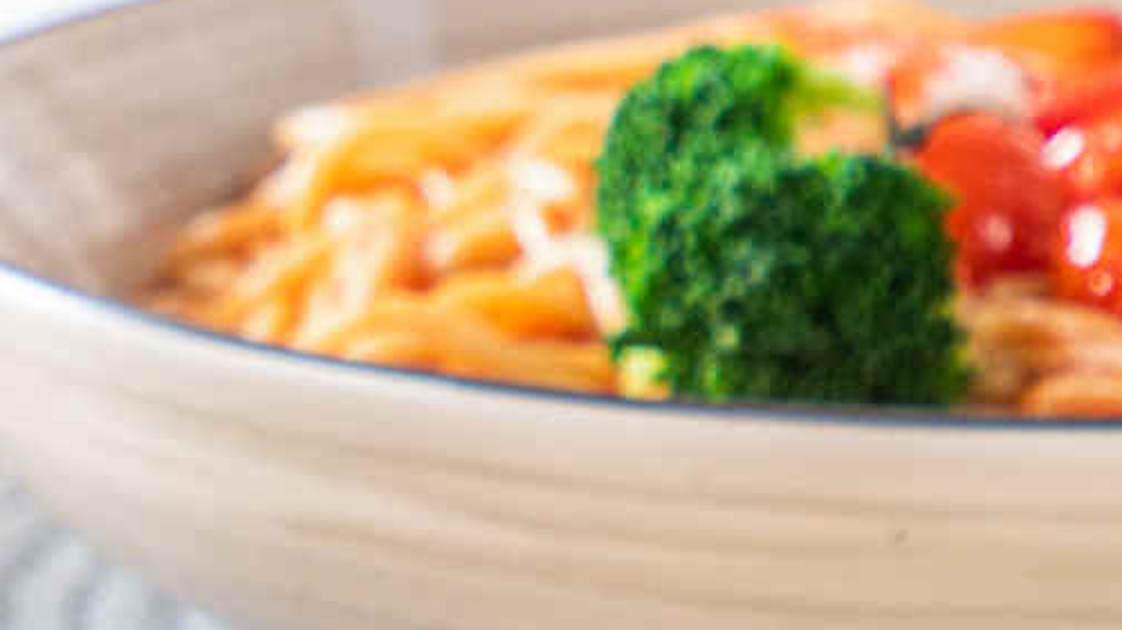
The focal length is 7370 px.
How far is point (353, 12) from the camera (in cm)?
101.1
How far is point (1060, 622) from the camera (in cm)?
78.9
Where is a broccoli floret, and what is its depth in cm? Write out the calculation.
Location: (773, 243)
Endpoints: (624, 99), (948, 402)
Size in pixels = sqrt((948 - 624)^2 + (402 - 99)^2) = 444 px
Real size ≈ 5.0 cm
Distance = focal length * real size / size in pixels = 7370 * 5.0 / 444 = 83.0 cm
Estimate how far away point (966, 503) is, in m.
0.777
